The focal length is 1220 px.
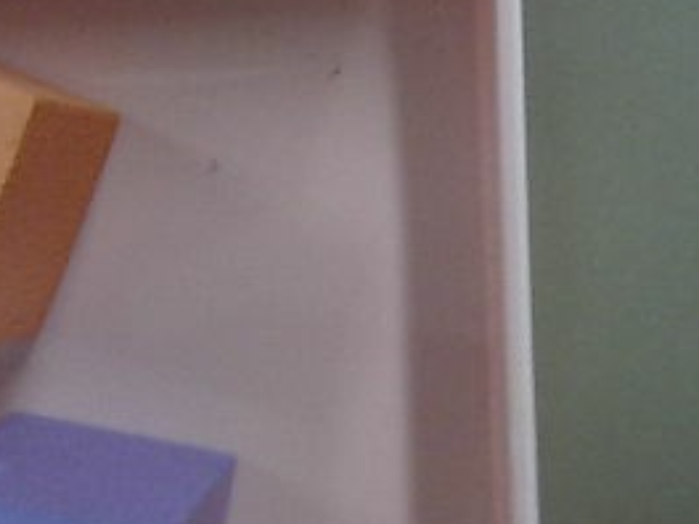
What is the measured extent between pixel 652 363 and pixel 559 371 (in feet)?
0.08

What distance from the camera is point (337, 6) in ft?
1.04

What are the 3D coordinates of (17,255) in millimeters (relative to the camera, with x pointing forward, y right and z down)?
(294, -77, -2)

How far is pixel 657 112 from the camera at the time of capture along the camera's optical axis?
308 mm

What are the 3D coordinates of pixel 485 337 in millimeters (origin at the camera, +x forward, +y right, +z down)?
(320, 36, 20)

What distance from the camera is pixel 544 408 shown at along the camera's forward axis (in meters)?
0.32

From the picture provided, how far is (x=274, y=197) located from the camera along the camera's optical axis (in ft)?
1.06

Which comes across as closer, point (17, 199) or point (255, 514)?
point (17, 199)

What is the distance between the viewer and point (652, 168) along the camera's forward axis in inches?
12.21

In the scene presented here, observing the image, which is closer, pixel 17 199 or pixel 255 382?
pixel 17 199

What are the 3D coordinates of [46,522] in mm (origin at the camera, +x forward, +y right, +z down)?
(276, -64, 55)

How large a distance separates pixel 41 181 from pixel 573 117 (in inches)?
5.19

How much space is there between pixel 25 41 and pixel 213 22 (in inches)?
1.99

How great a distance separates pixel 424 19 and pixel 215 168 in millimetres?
67

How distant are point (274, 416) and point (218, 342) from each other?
2.4 cm

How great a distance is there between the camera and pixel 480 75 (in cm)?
31.3

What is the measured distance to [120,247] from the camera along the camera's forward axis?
331mm

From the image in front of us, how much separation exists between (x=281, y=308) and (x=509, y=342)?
11.8cm

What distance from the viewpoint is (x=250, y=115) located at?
322 mm

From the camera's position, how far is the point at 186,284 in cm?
32.9
